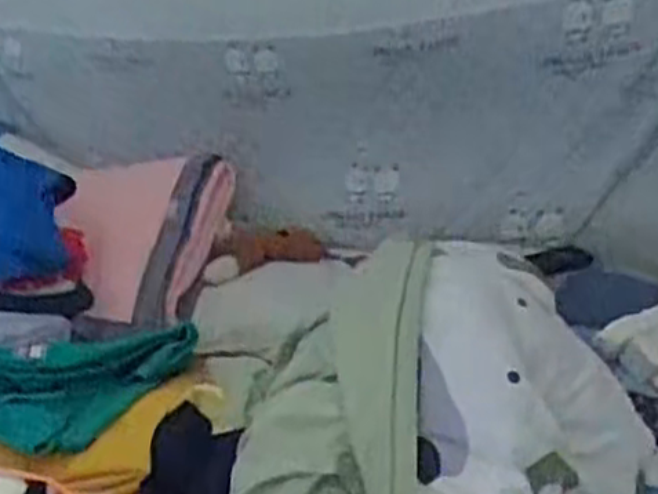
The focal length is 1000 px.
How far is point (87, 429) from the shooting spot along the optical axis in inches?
46.49

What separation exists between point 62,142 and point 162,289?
22.93 inches

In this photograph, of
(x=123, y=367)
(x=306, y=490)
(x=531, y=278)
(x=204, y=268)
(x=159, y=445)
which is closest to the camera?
(x=306, y=490)

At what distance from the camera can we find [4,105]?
2046mm

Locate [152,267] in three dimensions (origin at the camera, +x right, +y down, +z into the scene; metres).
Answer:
(-0.296, 0.034, 1.660)

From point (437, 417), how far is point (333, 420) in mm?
102

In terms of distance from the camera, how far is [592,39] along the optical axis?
165.0 centimetres

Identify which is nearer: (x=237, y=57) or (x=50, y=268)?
(x=50, y=268)

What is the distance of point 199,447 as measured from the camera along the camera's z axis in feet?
3.66

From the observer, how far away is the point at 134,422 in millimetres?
1173

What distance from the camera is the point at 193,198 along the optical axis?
1.70 meters

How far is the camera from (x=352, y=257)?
1.79 metres

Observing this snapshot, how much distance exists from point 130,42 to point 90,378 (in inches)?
35.55

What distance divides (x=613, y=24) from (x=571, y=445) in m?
0.89

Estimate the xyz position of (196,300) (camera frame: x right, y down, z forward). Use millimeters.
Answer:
(-229, 92, 1714)

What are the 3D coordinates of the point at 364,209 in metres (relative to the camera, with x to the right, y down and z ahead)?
(0.062, -0.066, 1.745)

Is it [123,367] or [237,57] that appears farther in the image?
[237,57]

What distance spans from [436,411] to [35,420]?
21.13 inches

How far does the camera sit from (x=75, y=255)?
5.120 feet

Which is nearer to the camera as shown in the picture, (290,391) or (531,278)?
(290,391)

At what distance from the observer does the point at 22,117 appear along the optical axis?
2075 millimetres

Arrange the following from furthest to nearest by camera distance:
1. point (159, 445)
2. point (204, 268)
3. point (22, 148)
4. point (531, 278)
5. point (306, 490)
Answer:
point (22, 148) > point (204, 268) > point (531, 278) > point (159, 445) > point (306, 490)

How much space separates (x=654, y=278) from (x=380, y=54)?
55.6 cm
